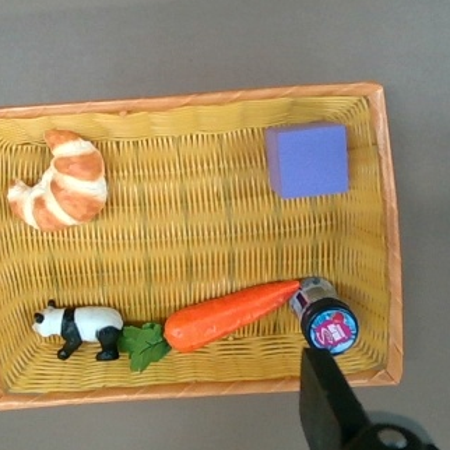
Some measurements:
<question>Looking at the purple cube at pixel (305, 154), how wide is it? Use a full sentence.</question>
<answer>A gripper closing on the purple cube at pixel (305, 154) needs an opening of about 7.2 cm.</answer>
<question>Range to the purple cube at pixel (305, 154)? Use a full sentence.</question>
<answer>The purple cube at pixel (305, 154) sits 47.9 cm from the camera.</answer>
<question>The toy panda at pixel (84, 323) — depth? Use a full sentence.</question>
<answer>Looking through the camera, the toy panda at pixel (84, 323) is about 53.5 cm away.</answer>
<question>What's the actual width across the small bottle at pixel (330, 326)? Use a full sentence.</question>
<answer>The estimated width of the small bottle at pixel (330, 326) is 4.2 cm.</answer>
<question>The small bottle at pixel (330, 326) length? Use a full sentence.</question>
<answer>Physically, the small bottle at pixel (330, 326) is about 7.3 cm in length.</answer>
